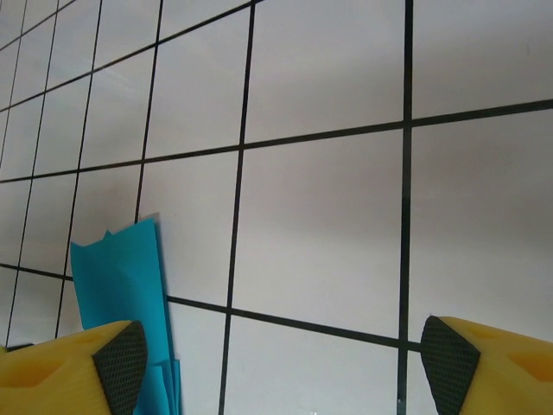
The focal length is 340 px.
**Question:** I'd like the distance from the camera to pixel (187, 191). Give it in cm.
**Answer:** Its depth is about 23.6 cm.

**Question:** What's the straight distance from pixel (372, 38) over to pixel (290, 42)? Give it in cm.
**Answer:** approx 5.2 cm

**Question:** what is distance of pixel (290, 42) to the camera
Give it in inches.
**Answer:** 8.0 in, roughly.

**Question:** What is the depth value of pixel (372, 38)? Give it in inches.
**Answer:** About 6.9 in.

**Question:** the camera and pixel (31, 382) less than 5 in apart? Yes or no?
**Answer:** yes

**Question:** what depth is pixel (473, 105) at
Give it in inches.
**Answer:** Depth: 5.7 in.

